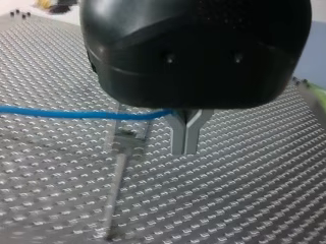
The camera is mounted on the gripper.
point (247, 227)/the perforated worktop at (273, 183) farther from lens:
The perforated worktop at (273, 183).
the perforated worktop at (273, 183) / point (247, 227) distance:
10.8 centimetres.
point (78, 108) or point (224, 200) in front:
Point (224, 200).
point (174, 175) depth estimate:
41.1 centimetres.
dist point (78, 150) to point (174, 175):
13.2 centimetres.
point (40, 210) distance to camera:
31.7 centimetres.
